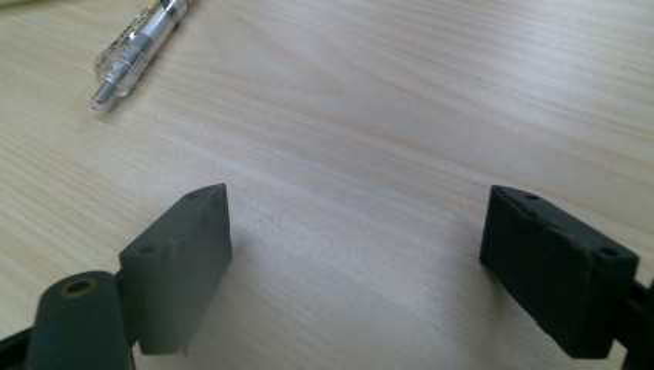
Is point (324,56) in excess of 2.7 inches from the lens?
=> yes
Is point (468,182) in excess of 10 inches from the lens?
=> no
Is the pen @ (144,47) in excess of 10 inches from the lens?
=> no
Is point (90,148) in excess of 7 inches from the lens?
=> no
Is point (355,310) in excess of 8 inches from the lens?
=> no
